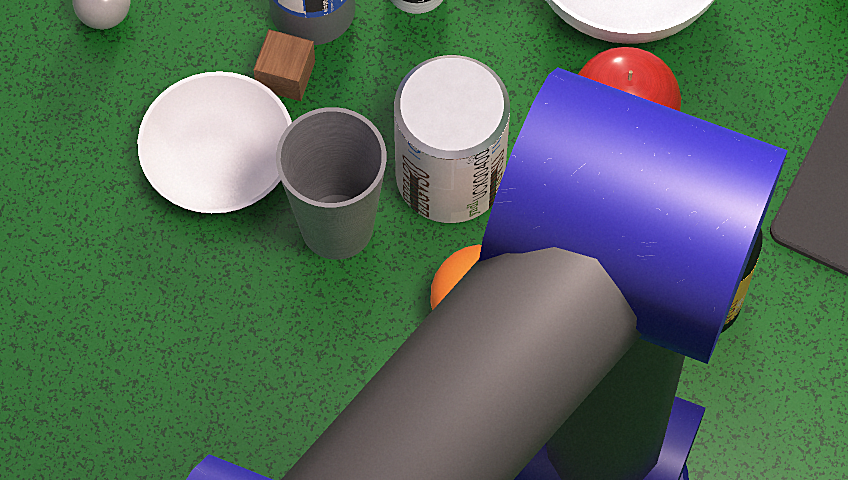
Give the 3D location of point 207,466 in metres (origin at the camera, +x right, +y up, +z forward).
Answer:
(-0.085, -0.089, 0.919)

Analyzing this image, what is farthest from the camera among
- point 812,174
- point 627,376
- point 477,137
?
point 812,174

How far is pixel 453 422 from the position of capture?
900 millimetres

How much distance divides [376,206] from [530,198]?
613 mm

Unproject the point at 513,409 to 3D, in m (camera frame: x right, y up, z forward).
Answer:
(0.035, -0.066, 0.905)

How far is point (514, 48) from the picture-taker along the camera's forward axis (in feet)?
5.339

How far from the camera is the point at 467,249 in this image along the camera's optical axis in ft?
4.961

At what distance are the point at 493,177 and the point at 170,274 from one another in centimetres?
22.6

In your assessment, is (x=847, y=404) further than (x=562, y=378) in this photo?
Yes

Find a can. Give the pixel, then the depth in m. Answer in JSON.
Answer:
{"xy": [450, 138], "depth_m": 1.478}

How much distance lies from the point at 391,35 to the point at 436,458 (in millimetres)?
767

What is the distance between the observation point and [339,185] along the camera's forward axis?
1568 millimetres

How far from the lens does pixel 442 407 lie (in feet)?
2.958

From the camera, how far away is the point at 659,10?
1.633m

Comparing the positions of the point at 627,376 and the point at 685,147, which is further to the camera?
the point at 627,376

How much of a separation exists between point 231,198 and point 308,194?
0.178ft

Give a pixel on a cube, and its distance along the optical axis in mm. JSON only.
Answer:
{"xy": [285, 64], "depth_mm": 1586}

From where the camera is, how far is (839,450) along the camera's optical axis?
1.513m

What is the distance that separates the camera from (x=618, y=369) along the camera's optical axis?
1057 mm
